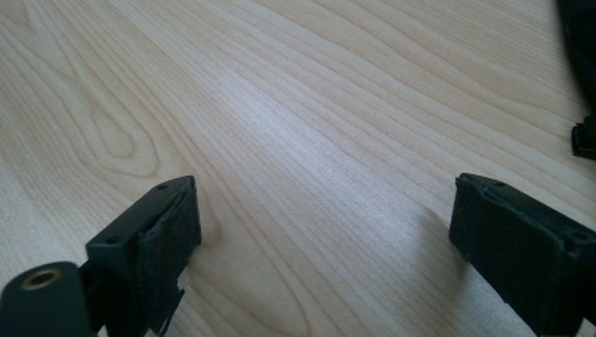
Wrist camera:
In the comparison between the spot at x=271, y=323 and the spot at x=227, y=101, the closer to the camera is the spot at x=271, y=323.
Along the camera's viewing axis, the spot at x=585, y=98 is 13 centimeters out.
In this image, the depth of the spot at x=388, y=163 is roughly 11 centimeters.
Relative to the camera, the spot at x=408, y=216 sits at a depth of 10 centimeters.
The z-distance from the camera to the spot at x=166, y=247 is 7 centimeters.
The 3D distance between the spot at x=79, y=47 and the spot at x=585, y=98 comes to 23 centimeters.
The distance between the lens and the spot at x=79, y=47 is 14 centimeters.
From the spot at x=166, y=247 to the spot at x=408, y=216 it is 8 centimeters.
